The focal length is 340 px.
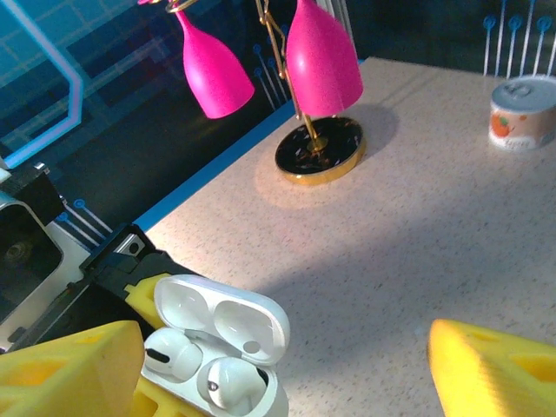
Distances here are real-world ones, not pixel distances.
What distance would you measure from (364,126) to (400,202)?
196 millimetres

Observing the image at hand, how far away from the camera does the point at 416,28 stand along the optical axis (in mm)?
613

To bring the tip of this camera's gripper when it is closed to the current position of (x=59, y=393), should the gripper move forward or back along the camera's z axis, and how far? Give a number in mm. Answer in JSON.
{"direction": "back", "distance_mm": 32}

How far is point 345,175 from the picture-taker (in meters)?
0.531

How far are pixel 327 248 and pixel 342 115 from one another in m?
0.305

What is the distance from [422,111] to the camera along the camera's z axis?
0.562 metres

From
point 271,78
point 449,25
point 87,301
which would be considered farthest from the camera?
point 271,78

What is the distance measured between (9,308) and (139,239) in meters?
0.070

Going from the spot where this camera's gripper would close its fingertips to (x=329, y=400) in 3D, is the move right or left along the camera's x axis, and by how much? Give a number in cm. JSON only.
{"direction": "right", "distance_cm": 4.8}

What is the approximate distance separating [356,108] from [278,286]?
383mm

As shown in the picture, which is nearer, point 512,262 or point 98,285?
point 98,285

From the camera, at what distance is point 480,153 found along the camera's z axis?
0.459 meters

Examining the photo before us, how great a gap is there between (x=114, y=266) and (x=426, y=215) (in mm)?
378

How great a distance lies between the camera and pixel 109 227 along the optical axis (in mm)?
668

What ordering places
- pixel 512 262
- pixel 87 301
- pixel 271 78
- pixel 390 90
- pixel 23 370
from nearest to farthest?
pixel 23 370, pixel 87 301, pixel 512 262, pixel 390 90, pixel 271 78

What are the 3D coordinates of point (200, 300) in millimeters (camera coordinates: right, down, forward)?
(-29, 32, 125)

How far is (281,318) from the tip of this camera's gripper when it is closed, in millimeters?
16

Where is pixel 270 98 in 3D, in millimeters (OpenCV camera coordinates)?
(-19, -251, 751)

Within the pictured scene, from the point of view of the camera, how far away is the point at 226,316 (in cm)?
12.0

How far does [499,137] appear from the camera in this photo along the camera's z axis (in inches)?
17.49

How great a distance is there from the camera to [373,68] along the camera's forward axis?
71.3 centimetres

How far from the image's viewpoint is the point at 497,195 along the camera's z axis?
408mm

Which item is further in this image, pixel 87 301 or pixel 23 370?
pixel 87 301

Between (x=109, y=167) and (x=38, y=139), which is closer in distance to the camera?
(x=38, y=139)

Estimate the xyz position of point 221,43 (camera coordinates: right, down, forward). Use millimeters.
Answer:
(-80, -232, 467)

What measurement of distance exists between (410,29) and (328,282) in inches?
19.98

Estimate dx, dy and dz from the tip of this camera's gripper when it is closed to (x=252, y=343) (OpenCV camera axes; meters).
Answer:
(-0.011, 0.010, 0.022)
